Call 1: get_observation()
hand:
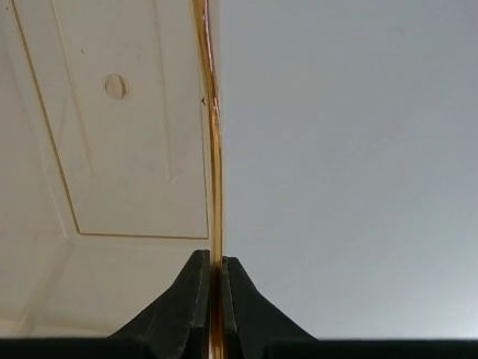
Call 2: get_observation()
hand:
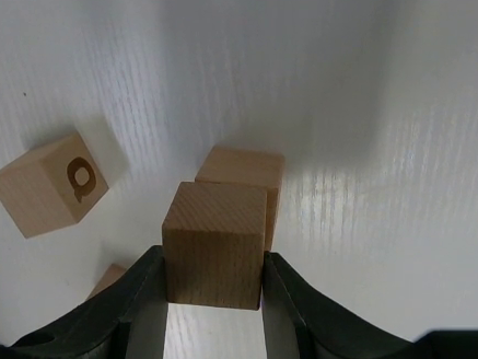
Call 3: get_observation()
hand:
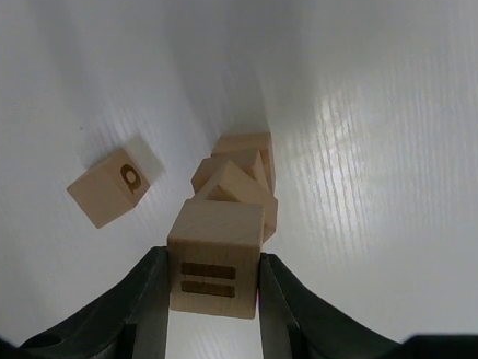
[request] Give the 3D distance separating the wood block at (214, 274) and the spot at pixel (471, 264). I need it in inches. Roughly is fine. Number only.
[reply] 8
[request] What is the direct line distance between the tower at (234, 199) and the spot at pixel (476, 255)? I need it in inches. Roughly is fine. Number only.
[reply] 7
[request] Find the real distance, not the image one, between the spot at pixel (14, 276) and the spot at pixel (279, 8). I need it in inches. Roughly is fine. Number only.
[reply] 10
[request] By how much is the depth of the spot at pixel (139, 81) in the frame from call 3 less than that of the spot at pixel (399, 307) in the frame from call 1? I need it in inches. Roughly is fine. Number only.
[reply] 22
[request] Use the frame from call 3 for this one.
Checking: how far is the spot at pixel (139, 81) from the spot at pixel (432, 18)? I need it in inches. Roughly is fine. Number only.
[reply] 6
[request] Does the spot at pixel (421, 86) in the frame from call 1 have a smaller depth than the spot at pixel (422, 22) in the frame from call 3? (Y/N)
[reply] N
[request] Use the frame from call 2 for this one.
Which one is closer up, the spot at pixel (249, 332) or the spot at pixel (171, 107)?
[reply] spot at pixel (171, 107)
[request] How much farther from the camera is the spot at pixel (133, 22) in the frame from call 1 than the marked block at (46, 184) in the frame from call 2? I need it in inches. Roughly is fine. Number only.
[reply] 1
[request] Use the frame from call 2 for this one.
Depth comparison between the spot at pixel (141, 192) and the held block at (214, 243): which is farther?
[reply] spot at pixel (141, 192)
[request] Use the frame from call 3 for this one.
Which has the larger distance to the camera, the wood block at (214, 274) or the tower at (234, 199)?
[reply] tower
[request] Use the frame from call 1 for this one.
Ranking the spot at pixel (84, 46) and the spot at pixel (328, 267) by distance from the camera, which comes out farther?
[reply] spot at pixel (328, 267)
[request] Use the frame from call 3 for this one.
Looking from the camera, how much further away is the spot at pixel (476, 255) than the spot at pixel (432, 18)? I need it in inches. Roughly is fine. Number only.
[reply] 2
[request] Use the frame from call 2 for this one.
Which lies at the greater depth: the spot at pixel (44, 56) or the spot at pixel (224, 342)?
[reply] spot at pixel (224, 342)
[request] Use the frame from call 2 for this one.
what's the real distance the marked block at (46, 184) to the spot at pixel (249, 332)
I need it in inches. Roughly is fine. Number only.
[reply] 5
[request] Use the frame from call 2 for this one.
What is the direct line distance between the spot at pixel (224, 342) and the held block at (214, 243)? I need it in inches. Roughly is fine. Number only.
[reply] 5
